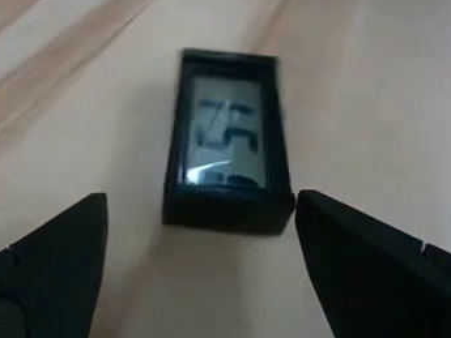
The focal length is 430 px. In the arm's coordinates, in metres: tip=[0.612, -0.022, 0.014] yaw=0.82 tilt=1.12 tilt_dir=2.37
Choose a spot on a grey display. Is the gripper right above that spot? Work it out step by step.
Grey display: at (229, 159)
Where the gripper would land: (211, 230)
Gap right in the picture ≈ 0.006 m
Gap up in the picture ≈ 0.017 m
Picture right, in the arm's axes = (cos(yaw), sin(yaw)) = (cos(0.82), sin(0.82)) = (0.682, 0.731)
Picture up, in the arm's axes = (-sin(yaw), cos(yaw)) = (-0.731, 0.682)
Move = gap right · picture right + gap up · picture up = 0.006 · (0.682, 0.731) + 0.017 · (-0.731, 0.682) = (-0.008, 0.016) m
Goal = tip + move = (0.612, -0.022) + (-0.008, 0.016) = (0.604, -0.006) m
Length of the move = √((-0.008)² + 0.016²) = 0.018 m
Lined up (within 0.02 m)? 0.018 < 0.02, so yes
